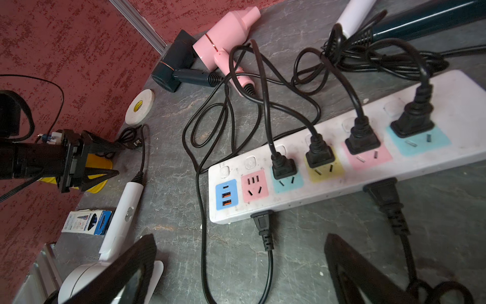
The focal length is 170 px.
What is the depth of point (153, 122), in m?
0.471
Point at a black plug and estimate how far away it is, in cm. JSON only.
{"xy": [414, 122], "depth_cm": 15.0}
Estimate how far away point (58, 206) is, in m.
0.513
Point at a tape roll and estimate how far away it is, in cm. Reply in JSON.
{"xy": [140, 106], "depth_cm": 55.0}
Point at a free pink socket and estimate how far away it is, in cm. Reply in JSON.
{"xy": [254, 181], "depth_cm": 22.1}
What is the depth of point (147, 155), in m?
0.421
